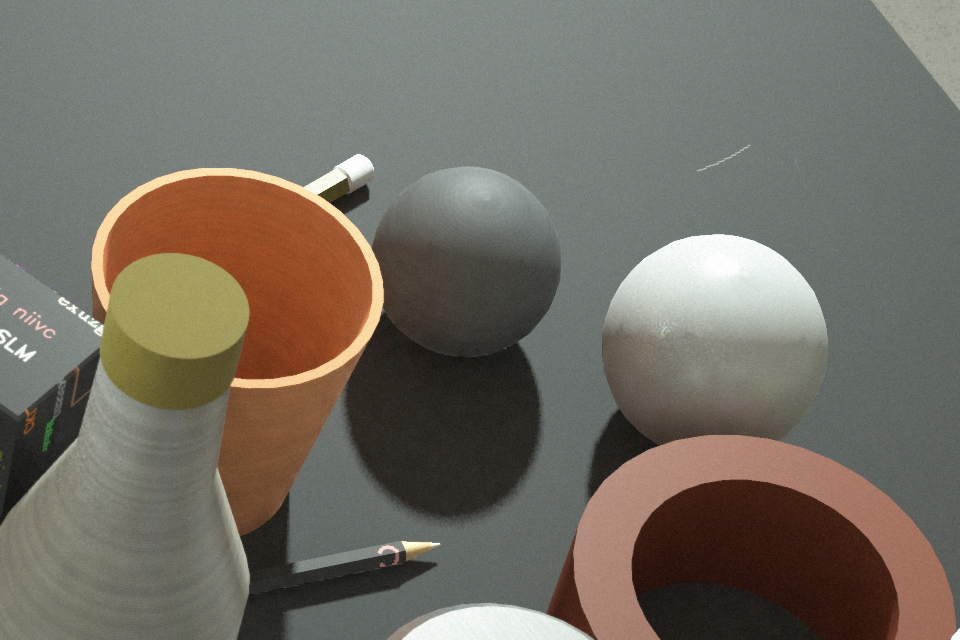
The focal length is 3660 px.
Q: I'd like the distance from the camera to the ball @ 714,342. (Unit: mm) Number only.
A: 1046
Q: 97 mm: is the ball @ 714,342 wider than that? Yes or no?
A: no
